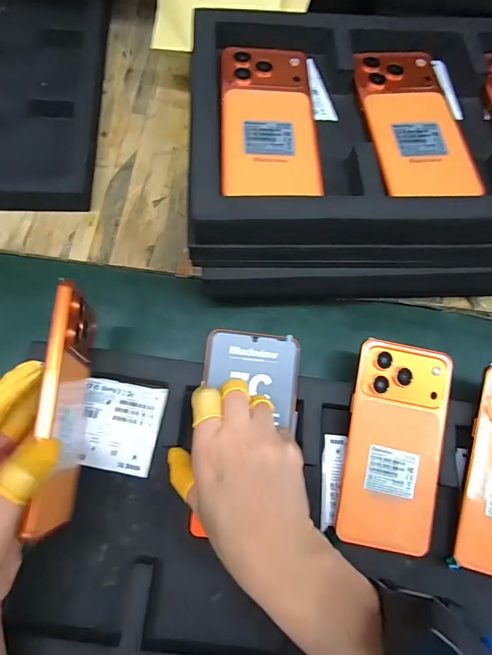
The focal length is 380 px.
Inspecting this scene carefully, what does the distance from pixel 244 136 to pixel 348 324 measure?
0.649 ft

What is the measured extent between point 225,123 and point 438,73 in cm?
20.6

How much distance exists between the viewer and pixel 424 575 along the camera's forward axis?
30.9 cm

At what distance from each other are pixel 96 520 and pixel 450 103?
0.45 metres

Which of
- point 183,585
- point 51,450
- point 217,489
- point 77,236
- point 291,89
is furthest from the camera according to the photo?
point 77,236

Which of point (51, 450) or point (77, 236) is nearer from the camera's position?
point (51, 450)

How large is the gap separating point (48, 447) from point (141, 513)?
12.0 cm

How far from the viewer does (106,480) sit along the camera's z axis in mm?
299

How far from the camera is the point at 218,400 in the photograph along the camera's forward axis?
0.858 ft

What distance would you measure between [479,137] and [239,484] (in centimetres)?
34.0

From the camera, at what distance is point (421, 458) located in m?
0.32

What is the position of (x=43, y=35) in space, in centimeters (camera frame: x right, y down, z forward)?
(-25.6, -36.9, 46.4)

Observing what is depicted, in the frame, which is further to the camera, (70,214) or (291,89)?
(70,214)

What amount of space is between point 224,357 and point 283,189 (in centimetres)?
13.7

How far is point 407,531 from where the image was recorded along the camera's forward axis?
1.030 feet

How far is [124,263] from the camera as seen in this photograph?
0.37 m

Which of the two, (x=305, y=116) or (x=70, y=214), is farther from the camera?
(x=70, y=214)

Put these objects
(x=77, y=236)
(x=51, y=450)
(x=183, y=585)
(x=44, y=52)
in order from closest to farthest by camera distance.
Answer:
(x=51, y=450)
(x=183, y=585)
(x=77, y=236)
(x=44, y=52)

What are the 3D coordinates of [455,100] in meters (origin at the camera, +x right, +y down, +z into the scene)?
(0.184, -0.200, 0.342)

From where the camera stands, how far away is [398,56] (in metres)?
0.34

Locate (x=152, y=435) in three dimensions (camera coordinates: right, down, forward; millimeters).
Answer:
(-78, 90, 315)

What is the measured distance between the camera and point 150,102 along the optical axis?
45.4 cm

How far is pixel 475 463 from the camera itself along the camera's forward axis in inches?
12.86
